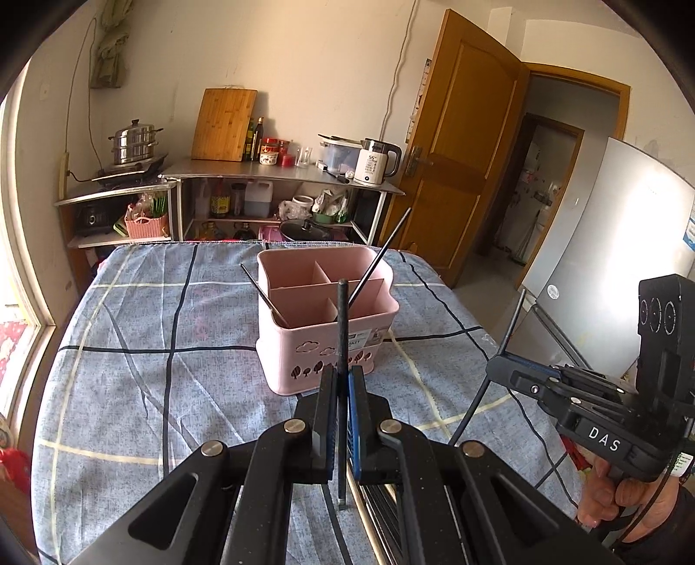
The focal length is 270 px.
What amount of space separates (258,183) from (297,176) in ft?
1.113

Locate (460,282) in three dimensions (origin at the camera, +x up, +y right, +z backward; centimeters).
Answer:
(19.7, 106.4, -228.0)

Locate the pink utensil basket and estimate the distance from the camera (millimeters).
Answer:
(326,347), 286 millimeters

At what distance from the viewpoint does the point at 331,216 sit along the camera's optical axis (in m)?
1.588

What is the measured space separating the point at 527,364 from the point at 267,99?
5.476ft

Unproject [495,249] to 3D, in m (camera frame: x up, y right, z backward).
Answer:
(0.729, 2.024, -3.110)

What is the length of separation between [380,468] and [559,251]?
2.963 metres

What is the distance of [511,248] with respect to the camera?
3264 mm

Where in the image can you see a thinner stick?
[260, 293]

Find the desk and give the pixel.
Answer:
(130,370)

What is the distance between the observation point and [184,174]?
3.040ft

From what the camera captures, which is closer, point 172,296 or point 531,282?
point 172,296

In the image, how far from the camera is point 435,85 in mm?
1014

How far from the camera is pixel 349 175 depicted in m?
1.275

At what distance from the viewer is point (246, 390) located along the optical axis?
290mm

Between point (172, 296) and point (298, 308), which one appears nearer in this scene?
point (298, 308)

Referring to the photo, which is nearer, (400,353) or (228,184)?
(400,353)

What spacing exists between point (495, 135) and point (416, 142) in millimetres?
624

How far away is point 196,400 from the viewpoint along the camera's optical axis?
0.260 metres

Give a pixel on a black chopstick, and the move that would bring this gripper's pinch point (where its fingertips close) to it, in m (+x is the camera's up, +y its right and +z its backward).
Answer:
[342, 330], offset (0.023, 0.000, 0.006)

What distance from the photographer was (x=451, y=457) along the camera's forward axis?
6.9 centimetres
